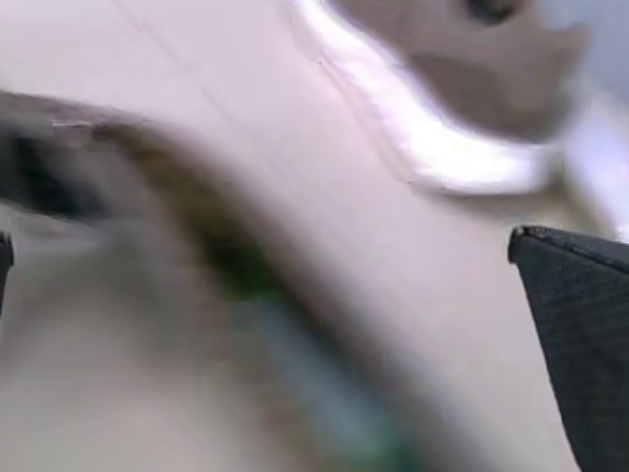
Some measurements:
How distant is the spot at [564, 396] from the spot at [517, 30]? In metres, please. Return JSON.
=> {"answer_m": 0.360}
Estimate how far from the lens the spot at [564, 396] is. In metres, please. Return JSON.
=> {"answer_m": 0.097}
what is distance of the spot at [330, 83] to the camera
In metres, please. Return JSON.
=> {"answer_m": 0.501}
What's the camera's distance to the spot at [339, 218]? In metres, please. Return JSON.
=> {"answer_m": 0.395}
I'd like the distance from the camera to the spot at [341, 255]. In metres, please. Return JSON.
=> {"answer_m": 0.370}
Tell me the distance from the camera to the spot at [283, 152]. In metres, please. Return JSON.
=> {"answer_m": 0.420}
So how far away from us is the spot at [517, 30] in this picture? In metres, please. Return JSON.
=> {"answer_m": 0.423}
